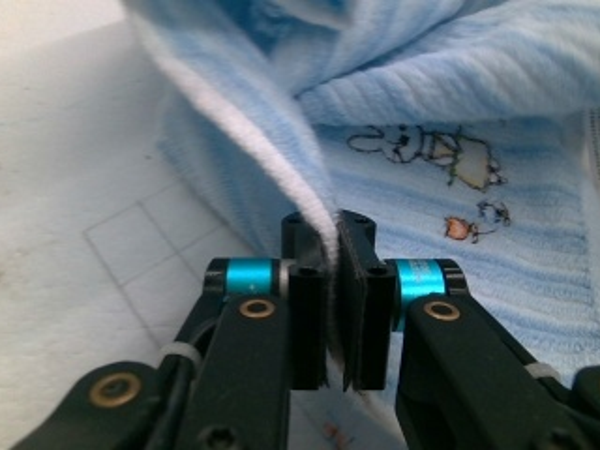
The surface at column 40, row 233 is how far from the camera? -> Looking through the camera, the surface at column 40, row 233 is about 12.6 centimeters away.
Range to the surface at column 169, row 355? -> The picture puts the surface at column 169, row 355 at a depth of 6.3 centimeters.
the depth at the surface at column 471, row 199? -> From the lens, the surface at column 471, row 199 is about 15.4 centimeters away.
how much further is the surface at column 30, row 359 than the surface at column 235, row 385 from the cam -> Behind the surface at column 235, row 385, at a greater camera distance, sits the surface at column 30, row 359, by 5.2 centimeters.
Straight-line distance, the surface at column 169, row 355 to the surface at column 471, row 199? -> The surface at column 169, row 355 and the surface at column 471, row 199 sit about 12.8 centimeters from each other.
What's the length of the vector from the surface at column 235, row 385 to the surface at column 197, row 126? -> The surface at column 235, row 385 and the surface at column 197, row 126 sit about 8.6 centimeters from each other.
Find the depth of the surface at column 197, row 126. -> In this image, the depth of the surface at column 197, row 126 is roughly 12.0 centimeters.
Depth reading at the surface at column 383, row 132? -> The camera depth at the surface at column 383, row 132 is 16.3 centimeters.
